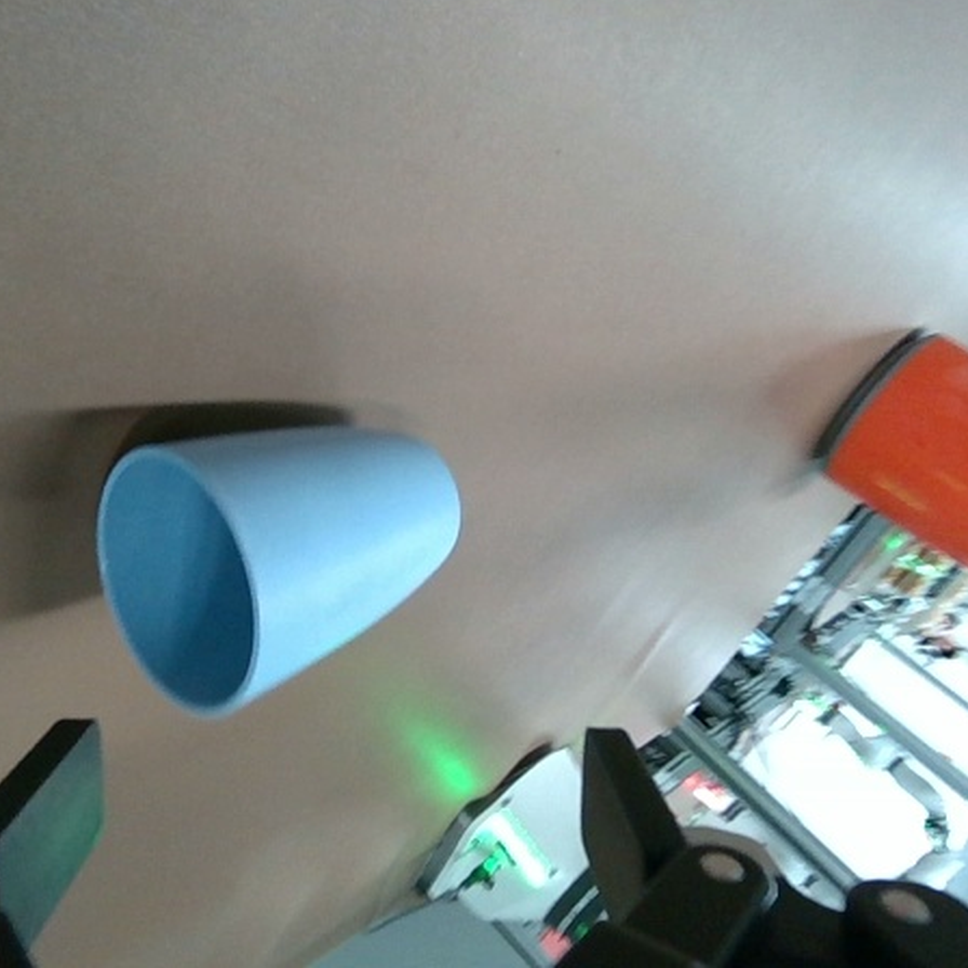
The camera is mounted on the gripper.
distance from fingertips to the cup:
62 millimeters
